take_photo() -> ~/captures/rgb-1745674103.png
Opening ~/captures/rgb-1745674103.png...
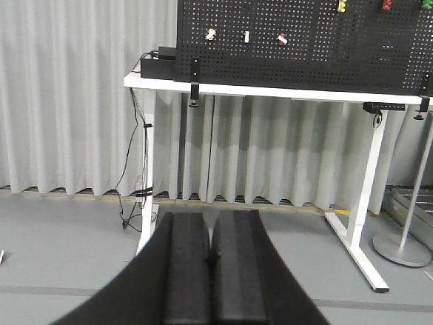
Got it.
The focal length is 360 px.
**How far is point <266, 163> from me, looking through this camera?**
~2.23 m

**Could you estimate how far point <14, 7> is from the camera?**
~1.87 m

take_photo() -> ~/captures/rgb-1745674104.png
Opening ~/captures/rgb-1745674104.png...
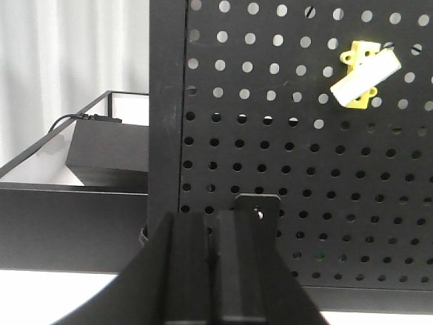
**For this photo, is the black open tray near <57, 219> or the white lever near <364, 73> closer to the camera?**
The white lever

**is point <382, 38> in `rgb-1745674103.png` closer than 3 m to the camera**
Yes

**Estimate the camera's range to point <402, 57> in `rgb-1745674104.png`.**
~0.21 m

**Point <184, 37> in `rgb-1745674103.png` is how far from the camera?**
~1.27 m

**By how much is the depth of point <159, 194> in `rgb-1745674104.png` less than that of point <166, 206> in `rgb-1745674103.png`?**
1.94 m

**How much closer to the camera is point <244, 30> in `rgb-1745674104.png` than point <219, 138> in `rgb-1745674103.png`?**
1.91 m

